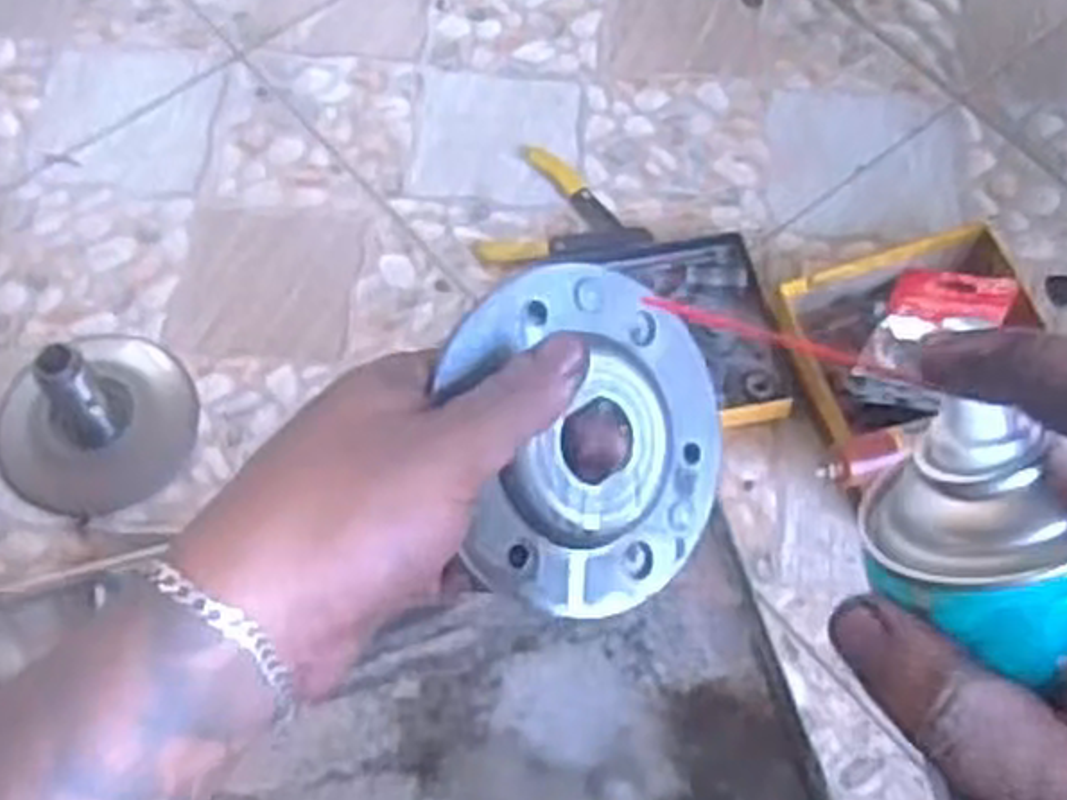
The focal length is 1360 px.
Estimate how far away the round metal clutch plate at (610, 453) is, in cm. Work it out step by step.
Opposite edges: (575, 261), (577, 622)
True size ≈ 11.4 cm
Size in pixels = √((577 − 575)² + (622 − 261)²) = 361 px
Depth = focal length × true size / size in pixels = 1360 × 11.4 / 361 = 42.9 cm
